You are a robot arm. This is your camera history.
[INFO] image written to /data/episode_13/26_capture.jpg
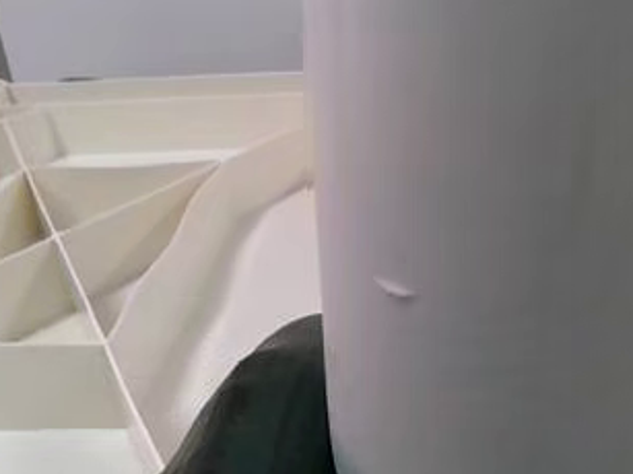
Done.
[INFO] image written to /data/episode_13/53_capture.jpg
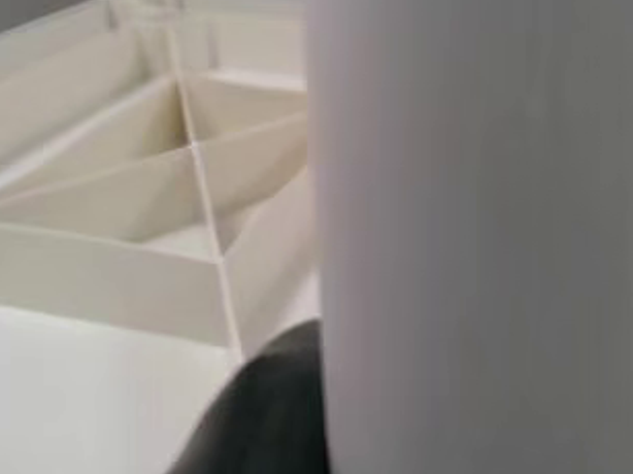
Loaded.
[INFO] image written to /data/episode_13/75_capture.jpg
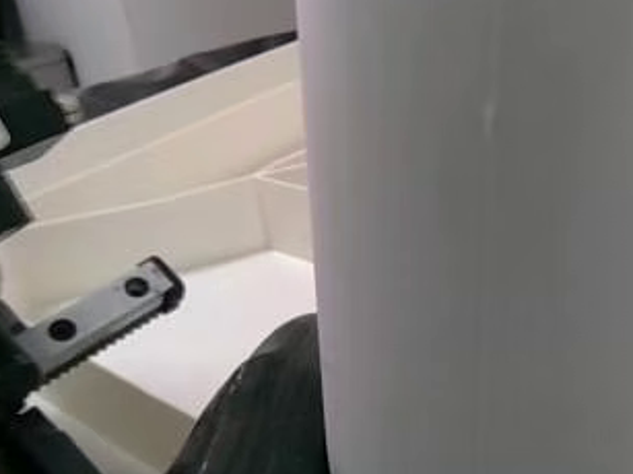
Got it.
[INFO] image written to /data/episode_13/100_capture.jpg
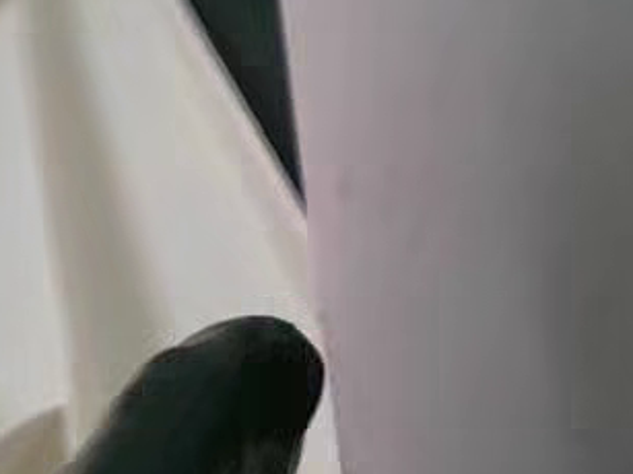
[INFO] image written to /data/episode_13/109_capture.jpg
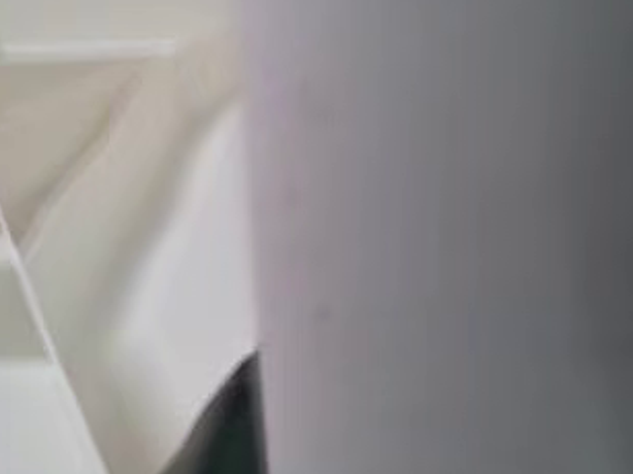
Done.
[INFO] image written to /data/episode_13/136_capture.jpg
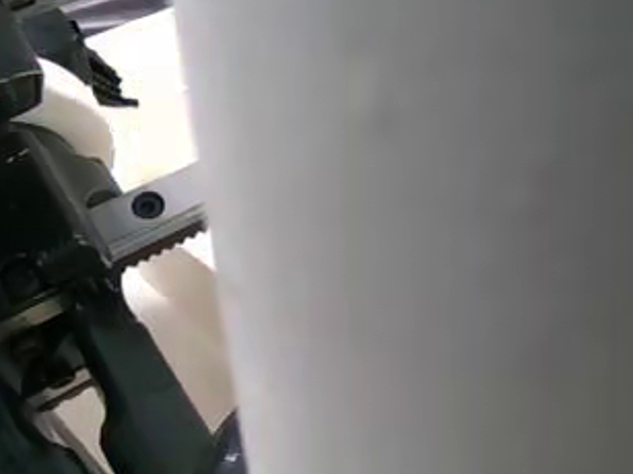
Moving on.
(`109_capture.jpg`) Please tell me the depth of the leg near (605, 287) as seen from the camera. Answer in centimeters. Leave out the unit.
4.9

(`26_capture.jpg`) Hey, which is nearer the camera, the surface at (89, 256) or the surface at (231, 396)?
surface at (231, 396)

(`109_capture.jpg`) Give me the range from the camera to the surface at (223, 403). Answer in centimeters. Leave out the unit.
7.6

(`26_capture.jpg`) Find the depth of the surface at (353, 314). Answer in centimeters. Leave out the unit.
6.0

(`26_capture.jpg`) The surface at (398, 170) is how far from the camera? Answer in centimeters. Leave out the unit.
5.4

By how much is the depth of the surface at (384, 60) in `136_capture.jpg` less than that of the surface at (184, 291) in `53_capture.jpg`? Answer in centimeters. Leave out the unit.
22.0

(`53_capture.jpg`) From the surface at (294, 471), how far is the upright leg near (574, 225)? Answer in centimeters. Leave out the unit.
2.8

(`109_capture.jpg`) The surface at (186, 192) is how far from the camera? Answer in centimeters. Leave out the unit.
31.1

